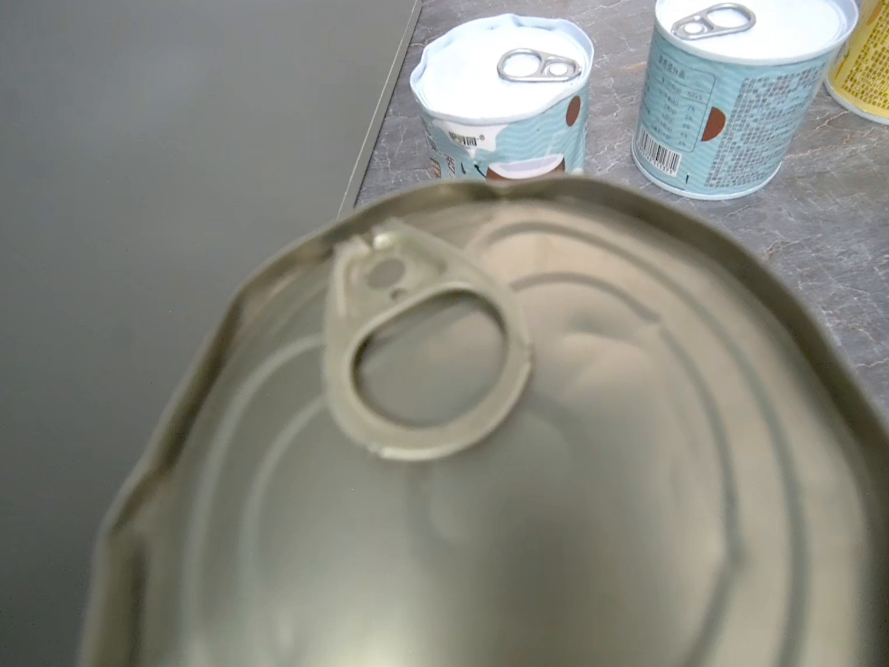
TCP correction for the teal can at (501, 76) (inches; use signs: + is left and down) = [-0.1, -3.9]
the tall can at (744, 47) lateral position vs fingertips (inches; use signs: + is left) = -3.8
the teal can at (501, 76) depth value (inches) = 6.3
the tall can at (744, 47) forward separation from the fingertips along the tool axis (inches) = 4.8
